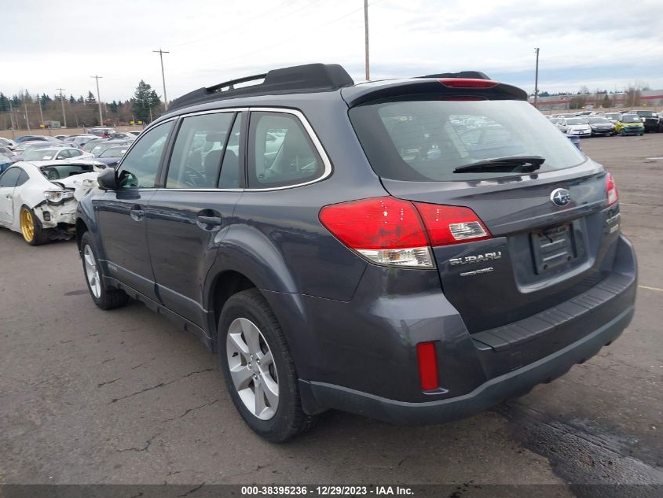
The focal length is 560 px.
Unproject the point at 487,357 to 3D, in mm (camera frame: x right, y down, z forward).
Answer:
(656, 456, 2340)

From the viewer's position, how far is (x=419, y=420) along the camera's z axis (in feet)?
7.65

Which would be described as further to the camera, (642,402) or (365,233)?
(642,402)

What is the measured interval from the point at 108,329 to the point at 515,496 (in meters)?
3.81

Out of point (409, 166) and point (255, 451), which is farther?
point (255, 451)

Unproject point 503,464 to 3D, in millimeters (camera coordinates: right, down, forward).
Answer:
(860, 1073, 2772)

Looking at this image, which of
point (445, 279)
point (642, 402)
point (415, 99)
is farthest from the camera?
point (642, 402)

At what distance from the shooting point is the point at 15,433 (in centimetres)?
327

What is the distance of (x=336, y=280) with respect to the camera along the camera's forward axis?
241cm

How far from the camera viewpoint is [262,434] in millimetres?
3035

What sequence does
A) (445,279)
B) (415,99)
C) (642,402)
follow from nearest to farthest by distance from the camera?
(445,279) → (415,99) → (642,402)

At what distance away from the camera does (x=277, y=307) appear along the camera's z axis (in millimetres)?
2691

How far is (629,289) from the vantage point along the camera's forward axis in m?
3.03

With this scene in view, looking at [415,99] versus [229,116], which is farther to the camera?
[229,116]

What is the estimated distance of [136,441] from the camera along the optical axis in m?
3.13

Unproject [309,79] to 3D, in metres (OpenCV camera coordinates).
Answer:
(-0.12, -0.92, 3.02)

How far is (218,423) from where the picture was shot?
130 inches

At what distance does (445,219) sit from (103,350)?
333cm

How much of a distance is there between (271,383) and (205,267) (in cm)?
79

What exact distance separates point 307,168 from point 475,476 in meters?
1.70

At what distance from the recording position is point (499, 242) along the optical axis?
94.4 inches

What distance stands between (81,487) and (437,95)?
2.65 metres

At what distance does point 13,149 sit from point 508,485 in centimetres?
3862
